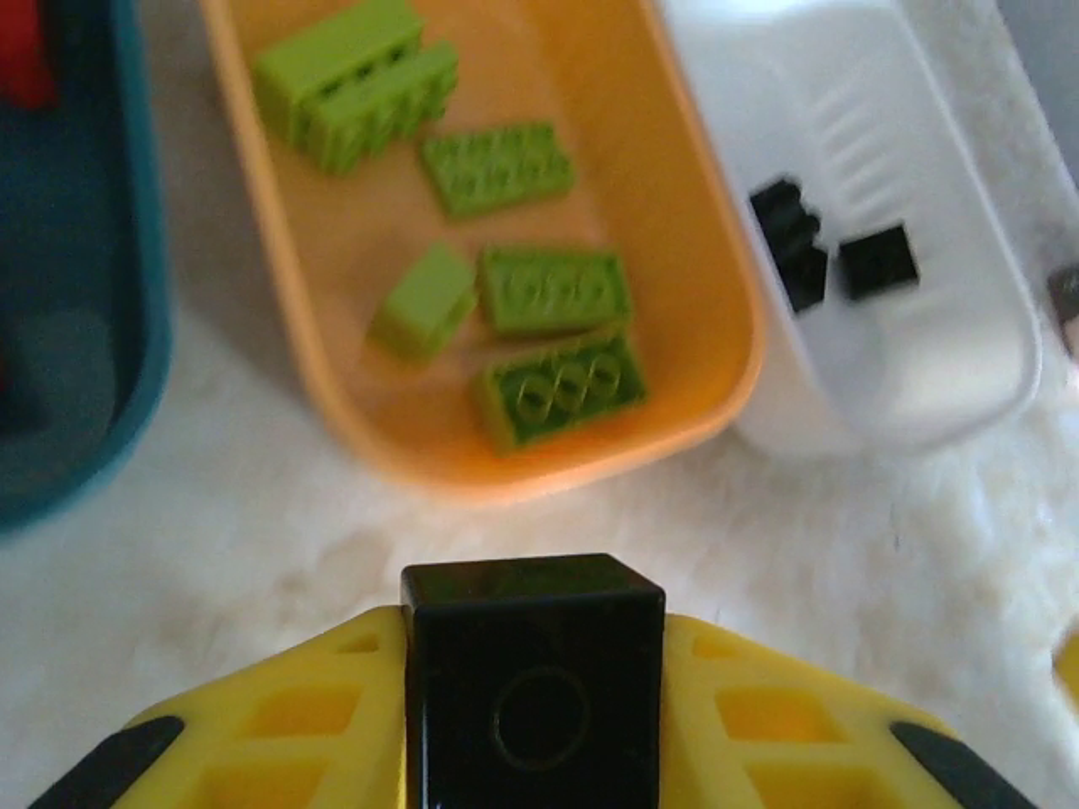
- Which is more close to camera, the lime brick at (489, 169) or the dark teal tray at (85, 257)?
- The dark teal tray.
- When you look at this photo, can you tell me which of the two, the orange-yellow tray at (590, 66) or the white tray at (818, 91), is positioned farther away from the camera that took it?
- The white tray.
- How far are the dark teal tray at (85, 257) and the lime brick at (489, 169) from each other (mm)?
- 147 millimeters.
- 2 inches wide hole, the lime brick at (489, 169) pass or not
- Yes.
